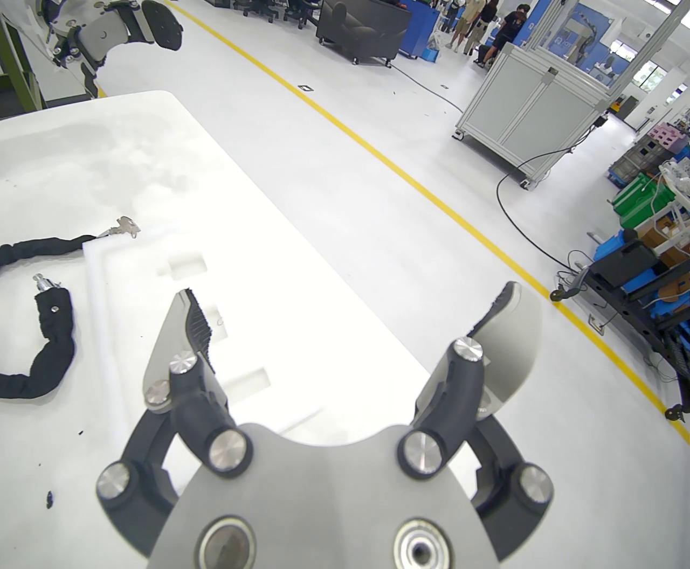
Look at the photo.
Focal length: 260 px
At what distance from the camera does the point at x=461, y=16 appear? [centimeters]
about 427.9 cm
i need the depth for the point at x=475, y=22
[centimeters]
about 452.3 cm
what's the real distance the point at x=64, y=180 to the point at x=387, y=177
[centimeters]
about 168.7 cm
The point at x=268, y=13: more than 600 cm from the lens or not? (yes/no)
no
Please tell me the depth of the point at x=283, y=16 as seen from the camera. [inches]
about 127.9 in
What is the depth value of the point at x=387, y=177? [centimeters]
about 177.7 cm
